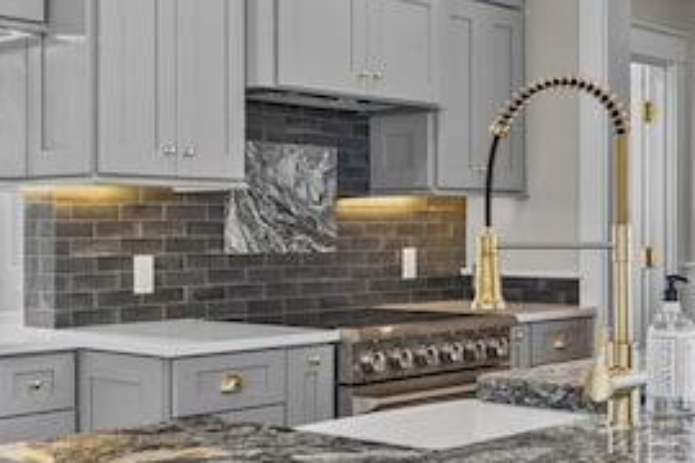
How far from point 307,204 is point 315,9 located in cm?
86

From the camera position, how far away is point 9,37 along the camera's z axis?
12.4ft

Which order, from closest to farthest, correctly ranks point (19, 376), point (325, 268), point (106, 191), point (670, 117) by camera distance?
point (19, 376), point (106, 191), point (325, 268), point (670, 117)

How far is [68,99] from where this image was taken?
3.77 metres

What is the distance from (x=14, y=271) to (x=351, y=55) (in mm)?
1693

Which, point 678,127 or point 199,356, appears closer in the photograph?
point 199,356

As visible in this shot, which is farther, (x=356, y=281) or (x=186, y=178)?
(x=356, y=281)

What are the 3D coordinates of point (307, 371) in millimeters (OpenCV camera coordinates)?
(-124, 429, 3988)

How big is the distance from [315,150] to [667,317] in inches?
118

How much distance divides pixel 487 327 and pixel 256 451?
3.16m

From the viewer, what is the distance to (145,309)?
4350mm

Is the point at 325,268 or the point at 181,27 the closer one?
the point at 181,27

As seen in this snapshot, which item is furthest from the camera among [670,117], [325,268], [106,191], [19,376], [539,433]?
[670,117]

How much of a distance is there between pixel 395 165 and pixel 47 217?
163cm

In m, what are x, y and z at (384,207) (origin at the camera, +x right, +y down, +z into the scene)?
(0.15, -0.10, 5.41)

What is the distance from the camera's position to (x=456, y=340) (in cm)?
456

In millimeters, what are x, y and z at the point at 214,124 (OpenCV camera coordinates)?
(-425, -342, 4126)

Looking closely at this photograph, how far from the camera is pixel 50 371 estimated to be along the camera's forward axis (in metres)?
3.64

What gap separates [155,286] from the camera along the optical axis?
439 cm

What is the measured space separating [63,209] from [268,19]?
920mm

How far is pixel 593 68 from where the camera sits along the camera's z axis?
5423 mm

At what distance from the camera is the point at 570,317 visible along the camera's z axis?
5.21m

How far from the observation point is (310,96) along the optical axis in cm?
463
